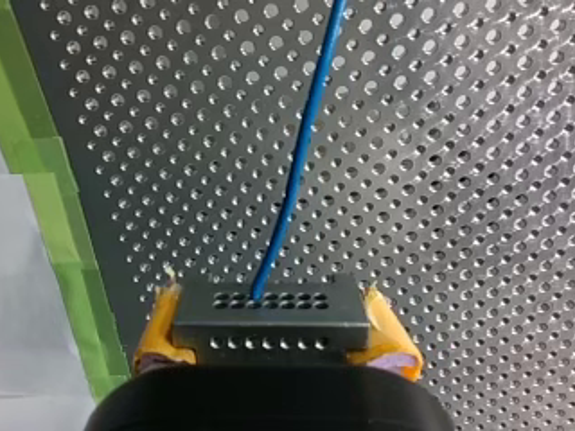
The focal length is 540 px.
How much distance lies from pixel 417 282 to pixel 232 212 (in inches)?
6.39

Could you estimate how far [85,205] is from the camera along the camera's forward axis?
0.429 m

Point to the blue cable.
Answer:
[299, 162]

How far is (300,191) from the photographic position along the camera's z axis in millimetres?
417

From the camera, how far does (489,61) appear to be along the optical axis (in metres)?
0.371

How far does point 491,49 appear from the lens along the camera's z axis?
1.205ft

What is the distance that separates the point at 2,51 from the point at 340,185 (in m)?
0.262

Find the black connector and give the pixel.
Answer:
(270, 333)

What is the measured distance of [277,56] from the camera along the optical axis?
374 mm

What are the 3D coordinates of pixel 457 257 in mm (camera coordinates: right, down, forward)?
(134, 34, 435)

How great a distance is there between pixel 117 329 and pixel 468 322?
1.006 feet

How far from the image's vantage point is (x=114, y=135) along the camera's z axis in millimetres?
403

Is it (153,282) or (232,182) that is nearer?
(232,182)

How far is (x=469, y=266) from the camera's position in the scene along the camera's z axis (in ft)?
1.439

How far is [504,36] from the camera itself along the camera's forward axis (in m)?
0.364

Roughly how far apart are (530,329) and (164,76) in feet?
1.176

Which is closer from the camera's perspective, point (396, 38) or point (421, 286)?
point (396, 38)

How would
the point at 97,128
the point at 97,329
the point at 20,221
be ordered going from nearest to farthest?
the point at 97,128 < the point at 20,221 < the point at 97,329

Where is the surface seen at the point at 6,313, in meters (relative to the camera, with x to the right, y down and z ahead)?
(-0.259, 0.090, 0.487)
